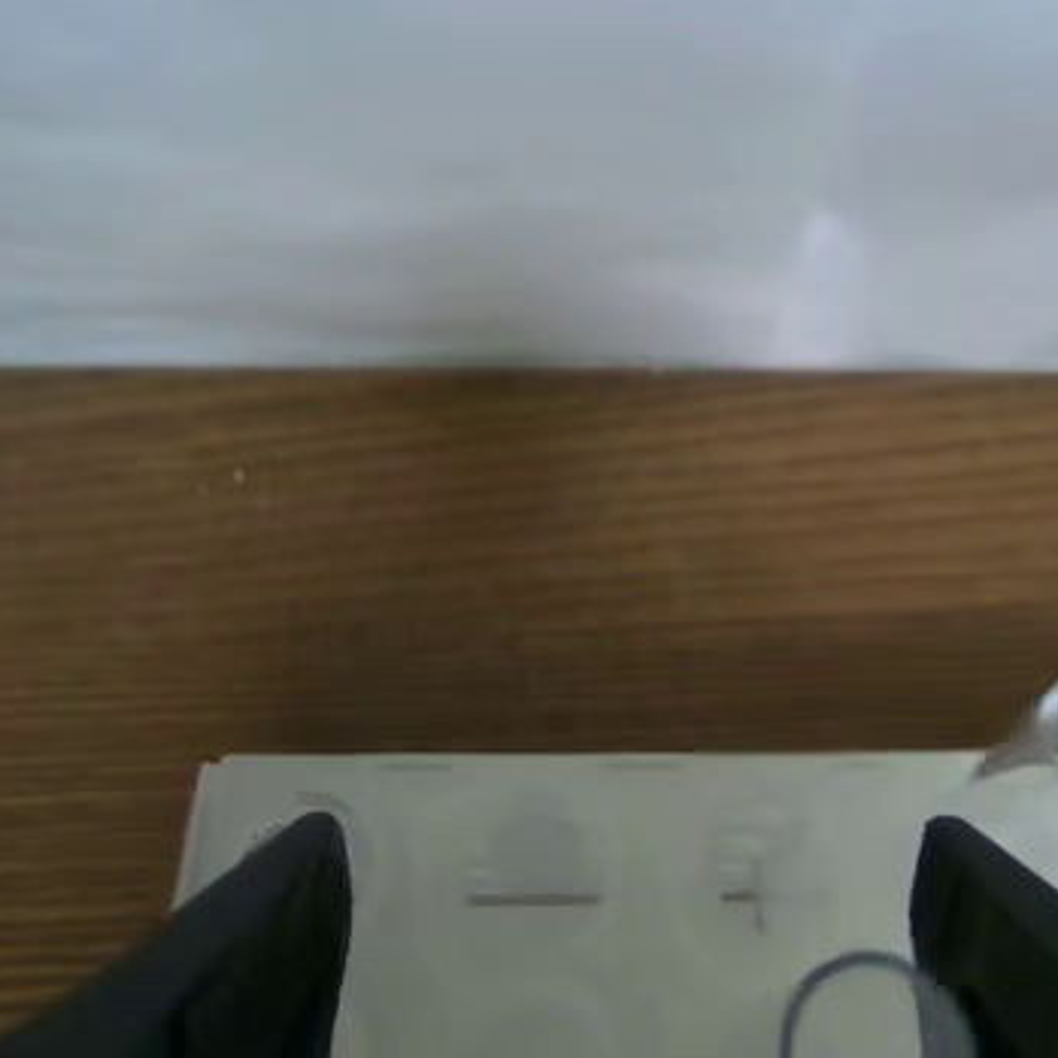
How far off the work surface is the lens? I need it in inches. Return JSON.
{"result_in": 8.8}
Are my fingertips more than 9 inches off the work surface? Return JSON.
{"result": false}
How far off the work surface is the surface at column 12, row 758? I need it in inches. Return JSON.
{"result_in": 0.0}
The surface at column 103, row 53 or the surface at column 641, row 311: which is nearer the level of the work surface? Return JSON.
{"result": "surface at column 641, row 311"}
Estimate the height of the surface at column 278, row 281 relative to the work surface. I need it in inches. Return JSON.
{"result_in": 1.2}
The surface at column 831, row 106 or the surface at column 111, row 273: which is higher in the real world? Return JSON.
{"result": "surface at column 831, row 106"}
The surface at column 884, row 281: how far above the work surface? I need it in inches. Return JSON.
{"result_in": 1.4}
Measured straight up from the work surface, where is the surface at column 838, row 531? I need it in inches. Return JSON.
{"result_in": 0.0}
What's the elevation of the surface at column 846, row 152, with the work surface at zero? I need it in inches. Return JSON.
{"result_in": 3.0}
